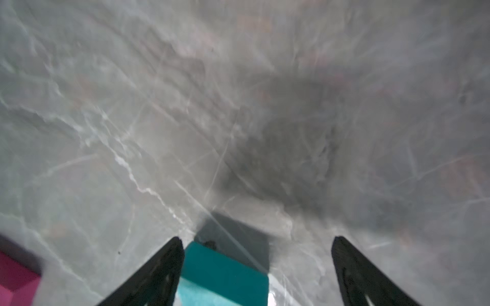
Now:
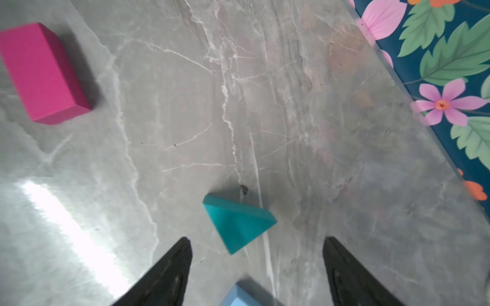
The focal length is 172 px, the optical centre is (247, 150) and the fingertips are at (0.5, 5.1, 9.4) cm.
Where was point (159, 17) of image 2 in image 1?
[23, 148]
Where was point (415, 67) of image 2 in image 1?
out of view
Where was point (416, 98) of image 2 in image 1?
out of view
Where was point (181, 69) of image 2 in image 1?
[72, 177]
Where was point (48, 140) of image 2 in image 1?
out of view
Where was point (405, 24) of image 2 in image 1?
out of view
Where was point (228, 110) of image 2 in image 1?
[138, 178]
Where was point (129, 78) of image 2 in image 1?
[43, 225]
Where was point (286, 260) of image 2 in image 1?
[312, 285]
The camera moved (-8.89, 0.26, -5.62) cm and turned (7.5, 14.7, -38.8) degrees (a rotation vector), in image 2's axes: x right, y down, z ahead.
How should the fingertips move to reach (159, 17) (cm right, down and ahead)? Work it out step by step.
Match in image 1: (23, 148)
Lens distortion: small
With the camera's turn undone = (23, 148) rotated by (-7.5, -14.7, 38.8) degrees = (-53, -42)
Shift in x = -53 − 159 = -212 px
Pixels from centre = -53 − 247 = -300 px
Depth = (focal length × move right − pixels from centre × move ahead) / shift = (172 × (-8.89) − (-300) × (-5.62)) / (-212) = (-1529.08 − 1686) / (-212) = -3215.08 / (-212) = 15.2 cm
Right of the camera ≈ -7.9 cm
Down from the camera ≈ -11.0 cm
Offset = (right, down, depth) − fingertips = (-7.9, -11.0, 15.2) − (0.5, 5.1, 9.4) = (-8.4, -16.1, 5.8) cm
If I closed now, would that point be between the fingertips? no
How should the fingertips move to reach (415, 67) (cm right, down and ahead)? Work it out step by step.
Match in image 1: out of view, so can't triangulate
Estimated depth ≈ 19.6 cm
Right of the camera ≈ 19.2 cm
Down from the camera ≈ -8.9 cm
Offset = (right, down, depth) − fingertips = (19.2, -8.9, 19.6) − (0.5, 5.1, 9.4) = (18.7, -14.0, 10.2) cm
If I closed now, would that point be between the fingertips? no
